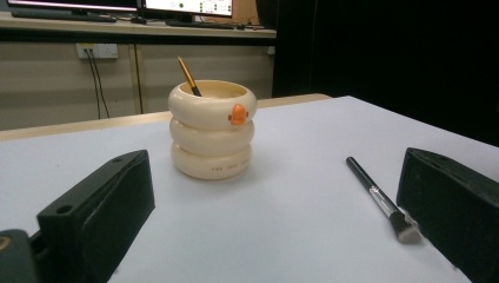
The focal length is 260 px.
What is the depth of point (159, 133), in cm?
39.8
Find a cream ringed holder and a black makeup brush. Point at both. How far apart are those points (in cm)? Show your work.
Cream ringed holder: at (213, 131), depth ~ 27.2 cm
Black makeup brush: at (380, 196), depth ~ 28.8 cm
Gap in the image plane ~ 20.1 cm
Depth gap = 28.8 - 27.2 = 1.6 cm
Total distance = sqrt(gap in the image plane**2 + depth gap**2) = sqrt(20.1**2 + 1.6**2) = 20.2 cm
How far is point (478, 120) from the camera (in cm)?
90.1
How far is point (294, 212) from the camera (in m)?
0.264
